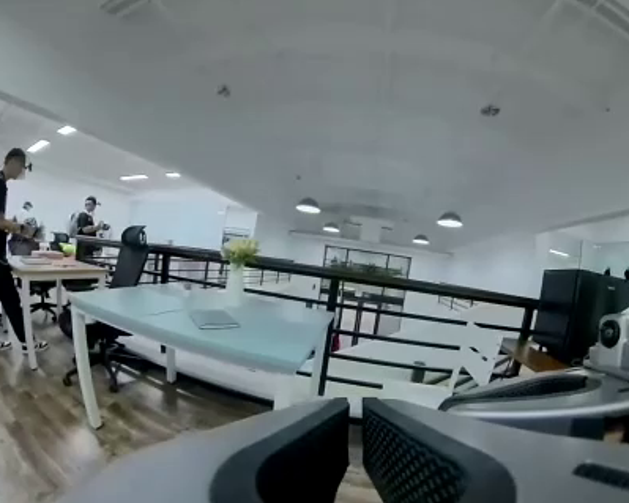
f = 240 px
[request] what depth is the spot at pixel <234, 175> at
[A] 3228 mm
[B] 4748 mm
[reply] [B] 4748 mm
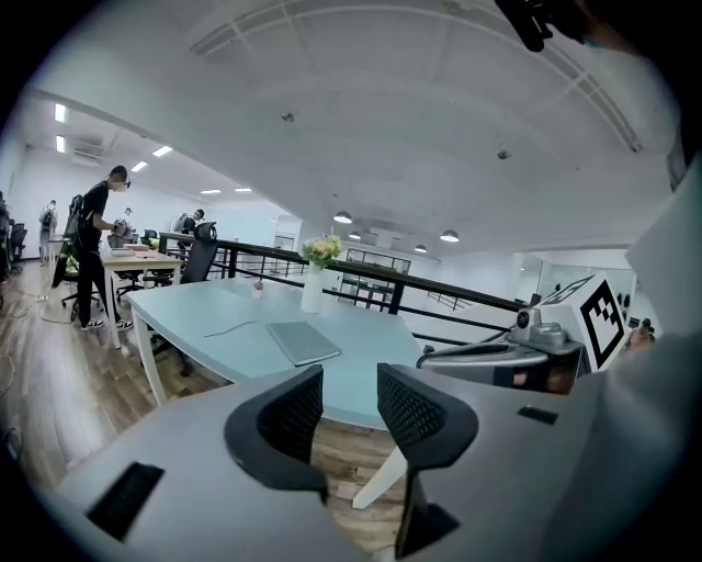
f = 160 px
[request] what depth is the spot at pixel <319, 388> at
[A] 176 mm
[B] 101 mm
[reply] [B] 101 mm
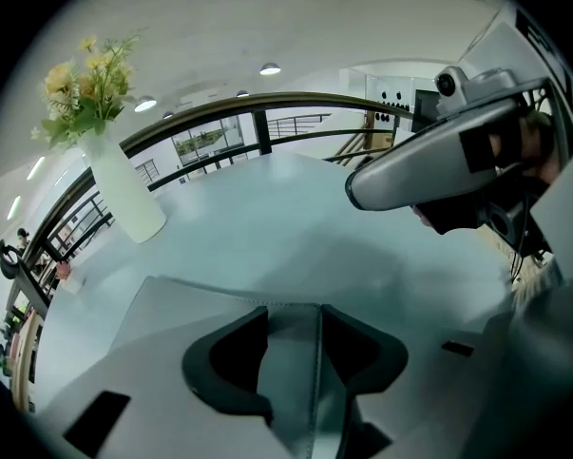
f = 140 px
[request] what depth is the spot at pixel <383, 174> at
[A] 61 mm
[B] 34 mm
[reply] [A] 61 mm
